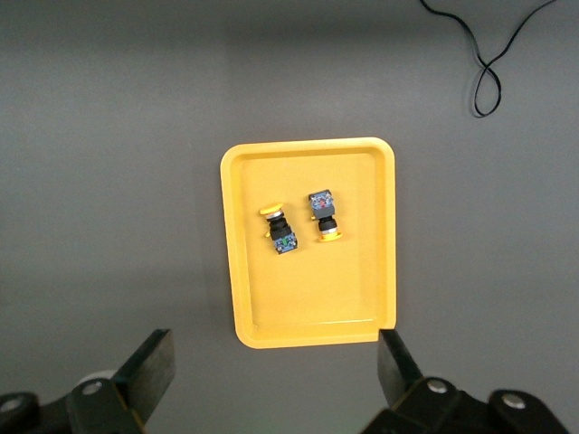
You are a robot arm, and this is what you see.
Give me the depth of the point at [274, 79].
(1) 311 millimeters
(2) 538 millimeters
2
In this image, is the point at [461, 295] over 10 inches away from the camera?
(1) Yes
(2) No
1
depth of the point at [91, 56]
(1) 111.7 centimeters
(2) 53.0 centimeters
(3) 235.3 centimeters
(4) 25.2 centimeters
2
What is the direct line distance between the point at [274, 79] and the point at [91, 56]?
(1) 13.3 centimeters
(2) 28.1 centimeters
2
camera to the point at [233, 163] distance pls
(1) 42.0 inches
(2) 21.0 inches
2
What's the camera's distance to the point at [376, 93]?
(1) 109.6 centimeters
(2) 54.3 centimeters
2
